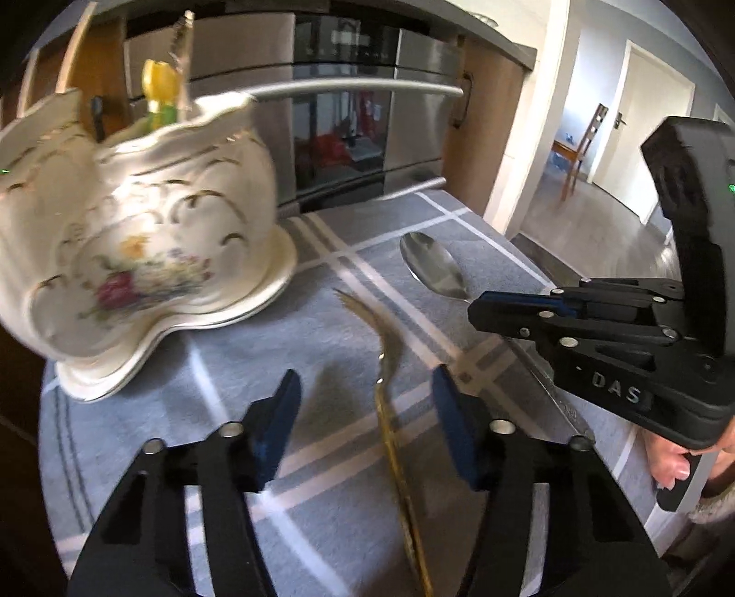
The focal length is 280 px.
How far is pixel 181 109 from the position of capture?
0.327 feet

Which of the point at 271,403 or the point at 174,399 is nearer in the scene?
the point at 271,403

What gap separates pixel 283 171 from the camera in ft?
1.167

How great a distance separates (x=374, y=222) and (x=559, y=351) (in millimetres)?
182

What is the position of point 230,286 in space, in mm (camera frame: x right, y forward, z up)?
(-67, 126, 8)

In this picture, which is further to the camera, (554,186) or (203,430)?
(554,186)

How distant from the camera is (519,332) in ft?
0.410

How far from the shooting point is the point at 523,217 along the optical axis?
110.2 centimetres

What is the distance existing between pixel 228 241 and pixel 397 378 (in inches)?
4.15

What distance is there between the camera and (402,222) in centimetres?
23.8

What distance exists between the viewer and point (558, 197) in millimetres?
1731

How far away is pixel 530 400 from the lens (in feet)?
0.453

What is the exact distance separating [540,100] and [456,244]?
2.824ft

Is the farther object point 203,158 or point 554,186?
point 554,186

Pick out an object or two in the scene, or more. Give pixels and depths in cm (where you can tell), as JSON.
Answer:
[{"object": "spoon", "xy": [431, 267]}, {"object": "holders", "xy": [151, 221], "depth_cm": 7.9}, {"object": "gold fork", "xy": [387, 366], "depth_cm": 14.9}]

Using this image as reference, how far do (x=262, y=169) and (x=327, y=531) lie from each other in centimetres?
16.2

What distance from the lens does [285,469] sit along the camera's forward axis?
10.8cm

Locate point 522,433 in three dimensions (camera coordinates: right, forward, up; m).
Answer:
(0.045, 0.068, -0.038)
